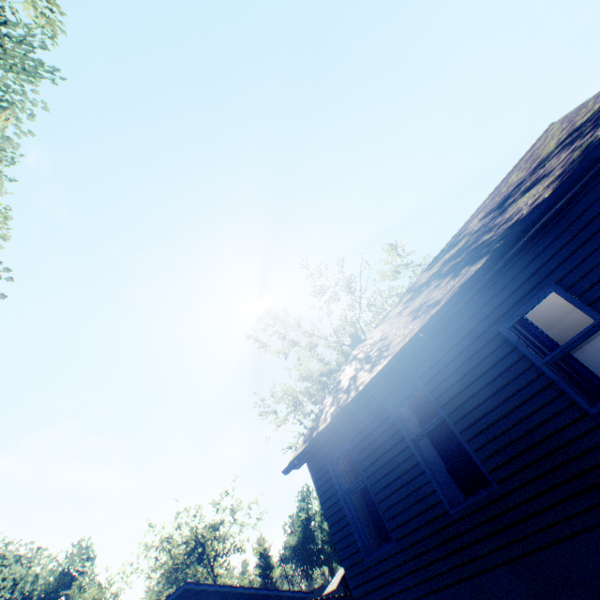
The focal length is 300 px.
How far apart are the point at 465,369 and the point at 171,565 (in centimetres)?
6331

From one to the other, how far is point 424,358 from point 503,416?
162cm

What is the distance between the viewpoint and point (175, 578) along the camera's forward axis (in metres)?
49.4

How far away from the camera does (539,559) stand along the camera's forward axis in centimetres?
419

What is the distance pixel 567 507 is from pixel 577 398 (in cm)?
146

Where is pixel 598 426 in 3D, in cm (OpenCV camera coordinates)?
(392, 166, 394)

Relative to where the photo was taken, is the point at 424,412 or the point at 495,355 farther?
the point at 424,412

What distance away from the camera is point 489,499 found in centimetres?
477

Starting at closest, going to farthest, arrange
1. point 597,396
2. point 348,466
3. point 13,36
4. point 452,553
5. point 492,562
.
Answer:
point 597,396
point 492,562
point 452,553
point 348,466
point 13,36

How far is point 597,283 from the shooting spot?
418 centimetres

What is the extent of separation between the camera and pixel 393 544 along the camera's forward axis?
5.92 metres

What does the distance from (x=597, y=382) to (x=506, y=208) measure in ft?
12.8

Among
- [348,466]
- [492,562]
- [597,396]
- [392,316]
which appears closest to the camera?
[597,396]

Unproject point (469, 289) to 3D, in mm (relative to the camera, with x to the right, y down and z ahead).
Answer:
(2935, -187, 5203)

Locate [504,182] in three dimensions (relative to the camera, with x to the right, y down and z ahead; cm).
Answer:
(653, -375, 956)

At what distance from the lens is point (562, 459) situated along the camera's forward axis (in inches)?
164

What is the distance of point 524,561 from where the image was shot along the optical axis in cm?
431

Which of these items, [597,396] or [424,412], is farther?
[424,412]

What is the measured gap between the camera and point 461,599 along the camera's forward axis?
4852 mm

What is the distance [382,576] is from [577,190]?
7714 millimetres

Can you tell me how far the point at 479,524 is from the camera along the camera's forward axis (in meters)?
4.83

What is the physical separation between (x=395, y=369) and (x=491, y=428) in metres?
1.94

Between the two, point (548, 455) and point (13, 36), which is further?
point (13, 36)
